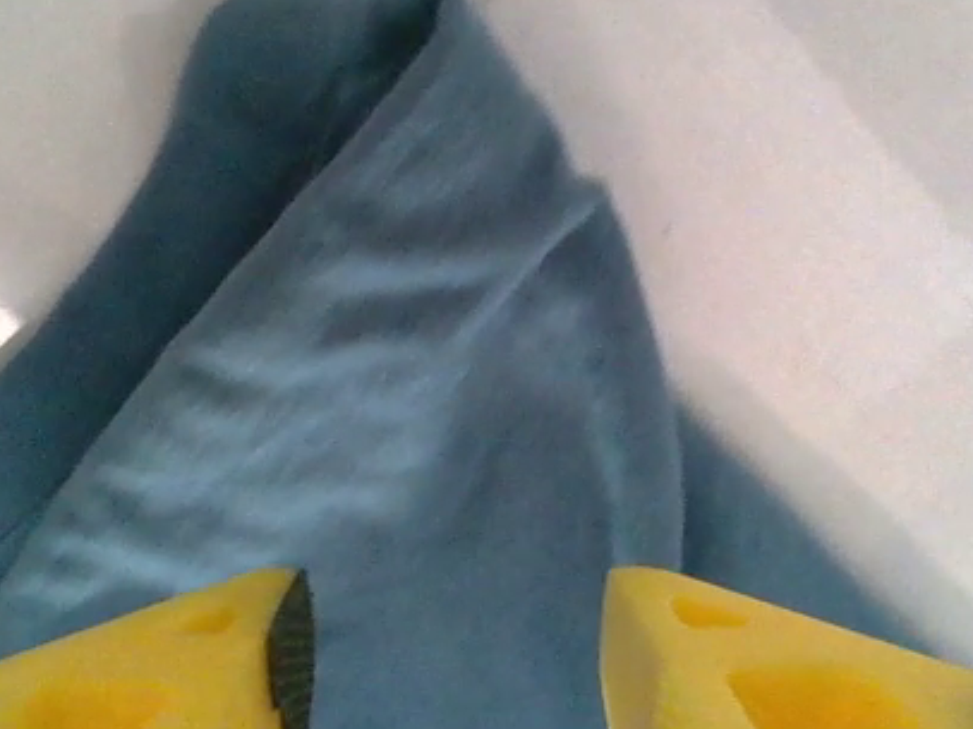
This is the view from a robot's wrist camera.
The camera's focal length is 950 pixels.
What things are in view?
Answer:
Blue cloth, pale surface, yellow gripper jaws
What lateral correction lines the TCP up with the blue cloth seen at (394, 387)? In m, please.
Answer:
0.008 meters to the left.
Given the gripper's current pointing direction, how far ahead of the fingertips is the blue cloth seen at (394, 387)? In m, please.
Answer:
0.039 meters.
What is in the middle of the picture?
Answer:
A wrinkled blue cloth
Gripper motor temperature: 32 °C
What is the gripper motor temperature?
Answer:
The gripper motor temperature is 32 °C.
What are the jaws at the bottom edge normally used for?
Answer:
They are used for gripping and holding objects.
In the picture from the camera on the wrist, what's the up/down difference between the blue cloth seen at (394, 387) and the gripper's direction line? In m, please.
Answer:
0.002 meters up.
